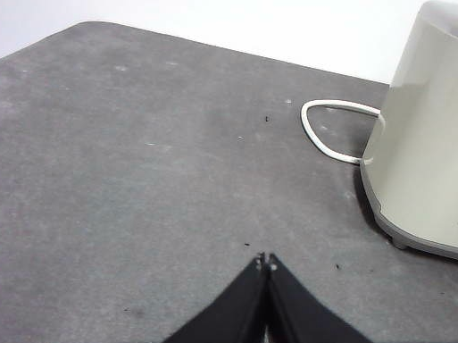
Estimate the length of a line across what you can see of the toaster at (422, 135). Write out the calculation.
Actual size ≈ 20.4 cm
Opposite edges: (422, 5), (422, 251)
Size in the image = 251 - 5 = 246 px
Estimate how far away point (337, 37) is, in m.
0.73
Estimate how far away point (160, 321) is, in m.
0.24
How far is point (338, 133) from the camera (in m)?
0.53
